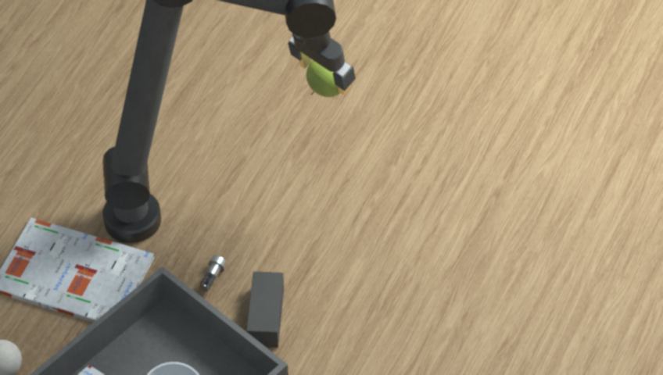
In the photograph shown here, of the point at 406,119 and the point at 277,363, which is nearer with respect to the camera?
the point at 277,363

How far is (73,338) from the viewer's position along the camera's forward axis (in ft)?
10.953

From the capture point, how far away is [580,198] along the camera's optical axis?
3606 mm

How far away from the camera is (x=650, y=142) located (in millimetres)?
3685

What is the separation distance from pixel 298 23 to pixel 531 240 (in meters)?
0.705

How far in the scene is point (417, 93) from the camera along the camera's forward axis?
3.772 meters

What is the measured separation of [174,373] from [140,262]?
29.1 cm

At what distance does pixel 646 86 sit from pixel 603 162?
21.1 cm

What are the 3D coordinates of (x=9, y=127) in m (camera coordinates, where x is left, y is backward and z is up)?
(0.602, -3.735, 0.112)

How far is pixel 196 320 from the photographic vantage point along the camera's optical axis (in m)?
3.440

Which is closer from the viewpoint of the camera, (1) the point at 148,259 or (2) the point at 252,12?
(1) the point at 148,259

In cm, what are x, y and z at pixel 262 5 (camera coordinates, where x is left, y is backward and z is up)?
(10.7, -309.6, 28.3)

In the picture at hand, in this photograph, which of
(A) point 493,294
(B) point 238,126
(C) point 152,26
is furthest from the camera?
(B) point 238,126

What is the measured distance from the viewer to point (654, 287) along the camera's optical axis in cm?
347.8

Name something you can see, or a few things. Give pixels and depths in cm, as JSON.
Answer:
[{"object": "bolt", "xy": [213, 272], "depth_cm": 348.4}]

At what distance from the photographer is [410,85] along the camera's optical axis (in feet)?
12.416

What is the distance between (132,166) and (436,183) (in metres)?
0.574

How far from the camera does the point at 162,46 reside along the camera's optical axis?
10.509 ft
